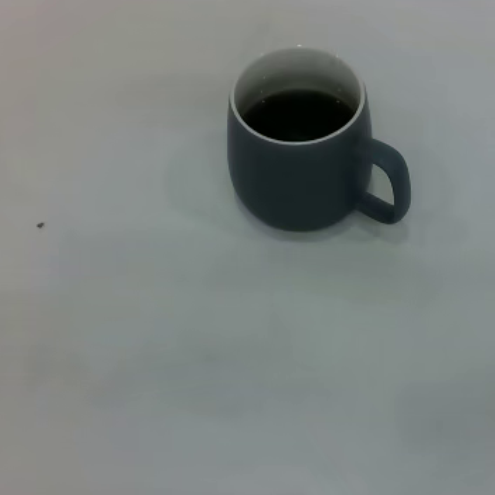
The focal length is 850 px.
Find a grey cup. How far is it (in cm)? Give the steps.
Pixel: (293, 154)
Opposite edges: (307, 49), (324, 228)
Size in pixels = √((324 - 307)² + (228 - 49)²) = 180 px
Physical size ≈ 11.4 cm
Distance = focal length · physical size / size in pixels = 850 · 11.4 / 180 = 53.8 cm
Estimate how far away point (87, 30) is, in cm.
66.1
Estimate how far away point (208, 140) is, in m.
0.610
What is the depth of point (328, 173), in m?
0.522
